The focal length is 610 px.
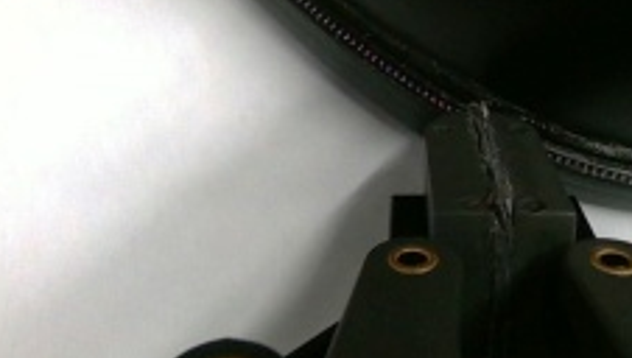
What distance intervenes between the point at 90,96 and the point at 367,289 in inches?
3.70

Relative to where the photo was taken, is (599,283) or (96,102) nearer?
(599,283)

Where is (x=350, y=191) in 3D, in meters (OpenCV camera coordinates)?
(0.008, 0.003, 0.126)

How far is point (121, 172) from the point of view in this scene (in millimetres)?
133

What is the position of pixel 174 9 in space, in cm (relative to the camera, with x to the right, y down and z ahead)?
(-3.2, -3.9, 14.5)

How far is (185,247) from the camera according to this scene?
126 mm

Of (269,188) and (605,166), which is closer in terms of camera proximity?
(605,166)

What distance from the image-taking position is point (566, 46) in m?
0.088

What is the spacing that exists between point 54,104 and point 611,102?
11.3 centimetres

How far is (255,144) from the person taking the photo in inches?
5.19

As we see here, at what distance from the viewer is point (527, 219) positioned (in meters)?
0.075

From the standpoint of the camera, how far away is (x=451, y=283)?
68 mm

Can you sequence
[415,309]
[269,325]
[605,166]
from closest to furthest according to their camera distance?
[415,309]
[605,166]
[269,325]

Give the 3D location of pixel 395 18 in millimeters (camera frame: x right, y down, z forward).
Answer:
(14, -29, 106)

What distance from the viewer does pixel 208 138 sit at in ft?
0.437

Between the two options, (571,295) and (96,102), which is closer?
(571,295)

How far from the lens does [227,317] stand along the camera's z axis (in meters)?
0.121

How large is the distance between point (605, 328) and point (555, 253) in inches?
0.66

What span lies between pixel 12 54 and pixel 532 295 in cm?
12.4

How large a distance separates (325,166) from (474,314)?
0.056m

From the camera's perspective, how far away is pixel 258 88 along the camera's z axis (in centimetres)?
13.6

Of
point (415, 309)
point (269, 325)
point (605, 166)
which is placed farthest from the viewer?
point (269, 325)

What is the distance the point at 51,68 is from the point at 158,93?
25mm
